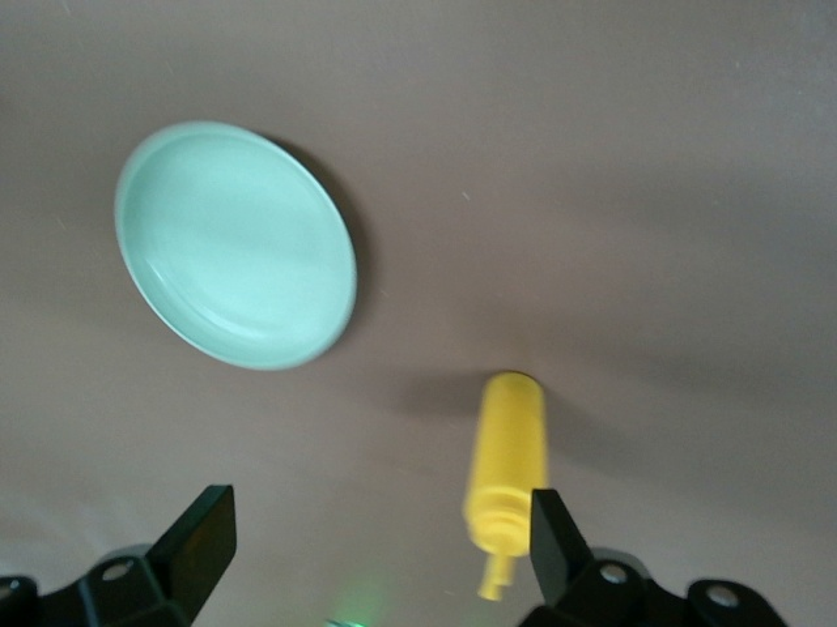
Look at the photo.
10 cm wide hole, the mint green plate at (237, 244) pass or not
No.

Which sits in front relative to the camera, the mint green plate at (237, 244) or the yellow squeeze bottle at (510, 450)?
The yellow squeeze bottle, it seems.

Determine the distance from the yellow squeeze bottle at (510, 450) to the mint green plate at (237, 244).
That's roughly 26.6 cm.

